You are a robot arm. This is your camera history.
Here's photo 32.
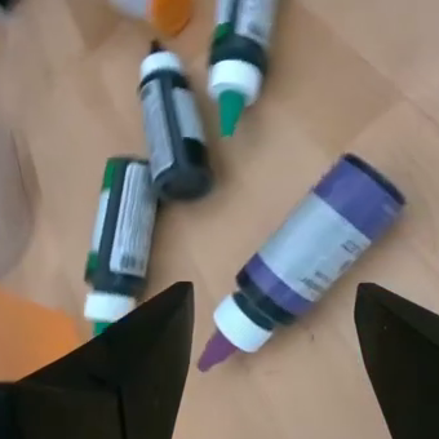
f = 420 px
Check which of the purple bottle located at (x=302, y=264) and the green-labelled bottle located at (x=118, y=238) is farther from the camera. The green-labelled bottle.
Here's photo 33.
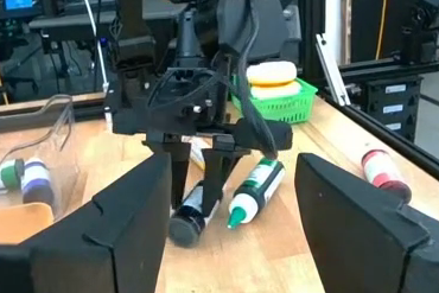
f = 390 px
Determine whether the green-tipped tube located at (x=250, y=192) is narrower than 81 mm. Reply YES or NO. YES.
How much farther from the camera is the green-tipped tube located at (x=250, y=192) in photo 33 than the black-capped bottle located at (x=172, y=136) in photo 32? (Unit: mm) 170 mm.
